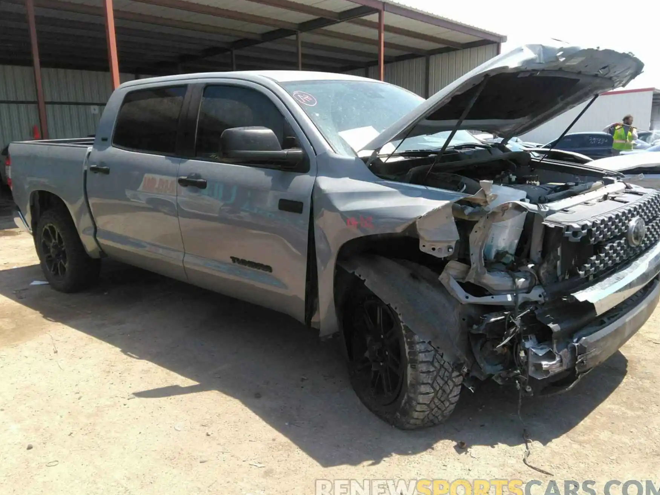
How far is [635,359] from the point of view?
144 inches

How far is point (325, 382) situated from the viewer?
11.3ft

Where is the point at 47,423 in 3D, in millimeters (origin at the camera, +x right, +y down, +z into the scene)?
(-1600, 996, 3014)

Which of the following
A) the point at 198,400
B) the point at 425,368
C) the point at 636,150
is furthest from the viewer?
the point at 636,150

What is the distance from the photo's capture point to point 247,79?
3593 mm

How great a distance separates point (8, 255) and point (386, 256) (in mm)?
6169

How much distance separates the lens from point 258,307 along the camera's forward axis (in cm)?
475

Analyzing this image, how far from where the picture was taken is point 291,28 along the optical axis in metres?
13.5

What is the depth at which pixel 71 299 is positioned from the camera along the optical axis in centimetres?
509

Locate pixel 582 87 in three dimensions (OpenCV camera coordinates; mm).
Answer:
(1656, -1052, 3538)

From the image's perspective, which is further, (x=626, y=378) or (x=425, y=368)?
(x=626, y=378)

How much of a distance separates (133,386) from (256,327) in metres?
1.17

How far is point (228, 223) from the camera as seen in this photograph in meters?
3.48

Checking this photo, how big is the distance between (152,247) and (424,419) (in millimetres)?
2493

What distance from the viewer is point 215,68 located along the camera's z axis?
19.1 metres

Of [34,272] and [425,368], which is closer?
[425,368]

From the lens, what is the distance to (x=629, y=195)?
3316mm

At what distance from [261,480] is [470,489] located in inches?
37.8

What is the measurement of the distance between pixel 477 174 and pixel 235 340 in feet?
7.08

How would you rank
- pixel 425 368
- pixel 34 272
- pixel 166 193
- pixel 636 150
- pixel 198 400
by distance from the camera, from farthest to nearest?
1. pixel 636 150
2. pixel 34 272
3. pixel 166 193
4. pixel 198 400
5. pixel 425 368

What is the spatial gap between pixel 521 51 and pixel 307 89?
4.55ft

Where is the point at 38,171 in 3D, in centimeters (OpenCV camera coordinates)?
(-278, -73, 509)

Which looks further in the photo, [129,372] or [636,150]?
[636,150]
